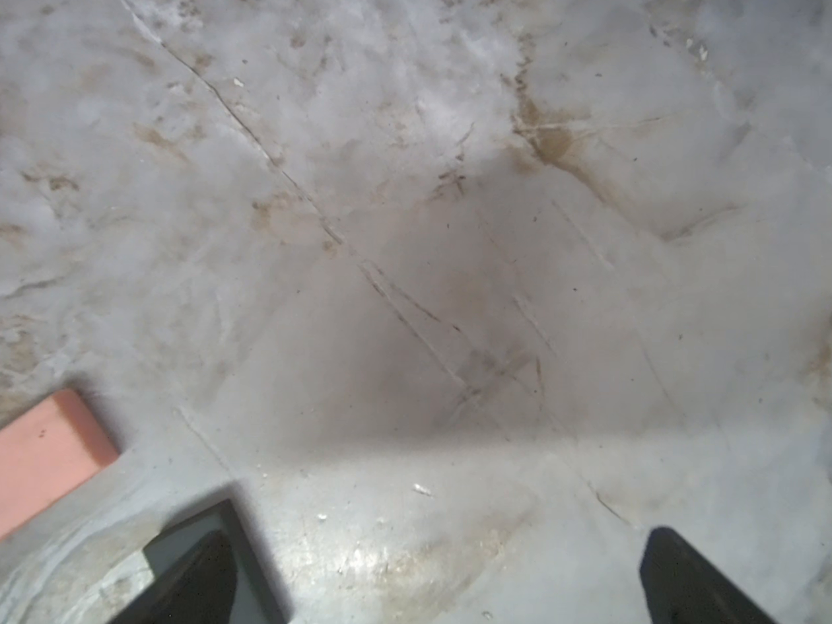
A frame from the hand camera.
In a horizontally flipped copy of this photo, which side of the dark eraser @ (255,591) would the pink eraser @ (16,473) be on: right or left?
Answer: Right
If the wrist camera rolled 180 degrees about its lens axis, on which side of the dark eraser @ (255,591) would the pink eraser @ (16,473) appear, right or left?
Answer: Right
